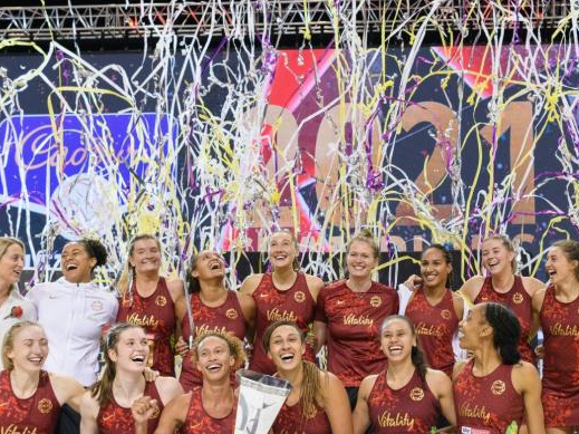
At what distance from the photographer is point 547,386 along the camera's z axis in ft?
12.5

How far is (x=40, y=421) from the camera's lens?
331cm

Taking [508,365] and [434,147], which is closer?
[508,365]

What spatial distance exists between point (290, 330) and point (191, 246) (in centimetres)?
275

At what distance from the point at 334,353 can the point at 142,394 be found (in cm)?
96

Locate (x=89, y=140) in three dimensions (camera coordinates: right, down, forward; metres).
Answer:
(-1.28, -0.49, 5.87)

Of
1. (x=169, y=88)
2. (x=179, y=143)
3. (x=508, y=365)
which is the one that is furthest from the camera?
(x=169, y=88)

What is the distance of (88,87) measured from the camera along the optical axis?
19.7 ft

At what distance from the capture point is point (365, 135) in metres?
5.66

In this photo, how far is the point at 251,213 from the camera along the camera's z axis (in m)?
6.13

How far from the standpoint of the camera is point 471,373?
3.20m

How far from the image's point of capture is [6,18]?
873 cm

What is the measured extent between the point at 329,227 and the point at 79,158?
96.0 inches

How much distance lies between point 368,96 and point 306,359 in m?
3.18

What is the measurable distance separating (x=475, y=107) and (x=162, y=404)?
13.8ft

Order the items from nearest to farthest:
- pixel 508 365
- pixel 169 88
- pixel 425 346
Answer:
pixel 508 365, pixel 425 346, pixel 169 88

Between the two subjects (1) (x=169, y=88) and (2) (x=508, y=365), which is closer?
(2) (x=508, y=365)

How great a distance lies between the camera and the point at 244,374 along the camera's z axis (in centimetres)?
311

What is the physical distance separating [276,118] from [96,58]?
2.11m

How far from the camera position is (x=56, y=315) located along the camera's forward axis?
3.89 meters

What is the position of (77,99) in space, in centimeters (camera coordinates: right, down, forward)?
(-168, -93, 727)

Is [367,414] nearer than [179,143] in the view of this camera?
Yes

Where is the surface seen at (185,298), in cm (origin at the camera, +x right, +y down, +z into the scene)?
(-48, 39, 412)
